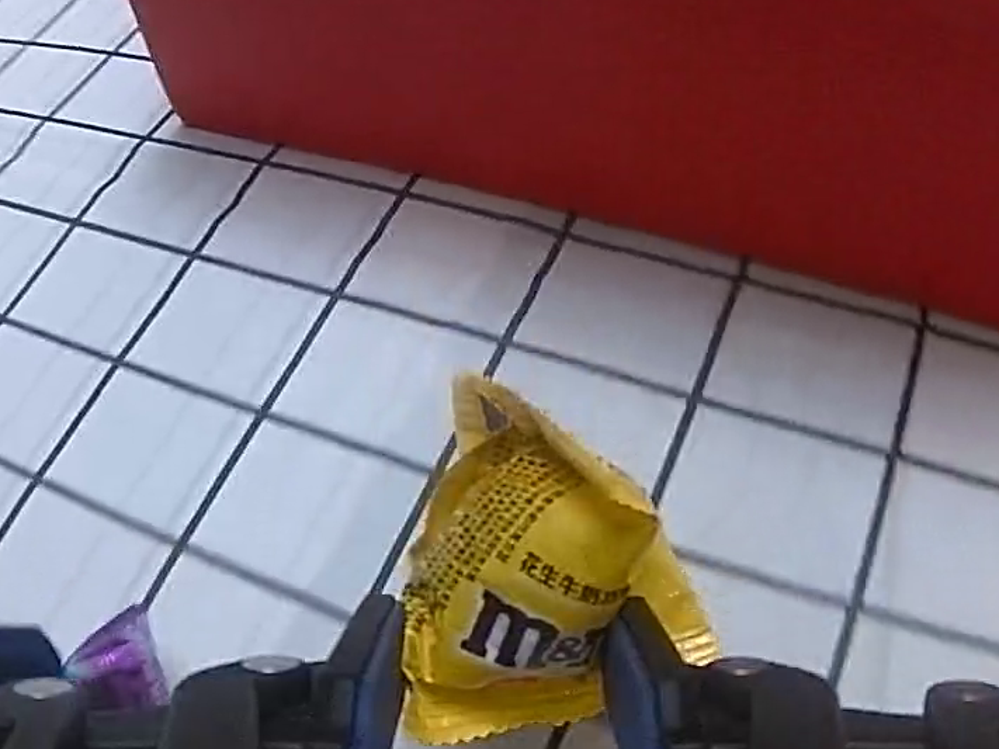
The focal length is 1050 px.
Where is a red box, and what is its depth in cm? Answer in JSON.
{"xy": [977, 132], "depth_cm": 19.1}
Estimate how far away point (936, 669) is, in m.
0.19
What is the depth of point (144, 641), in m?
0.19
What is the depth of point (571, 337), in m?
0.25
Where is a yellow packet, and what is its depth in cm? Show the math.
Pixel: (531, 545)
Opposite edges: (411, 559), (674, 553)
Span in pixels = sqrt((674 - 411)^2 + (559 - 553)^2) = 263 px
True span ≈ 3.7 cm
Depth = focal length * true span / span in pixels = 1050 * 3.7 / 263 = 14.8 cm
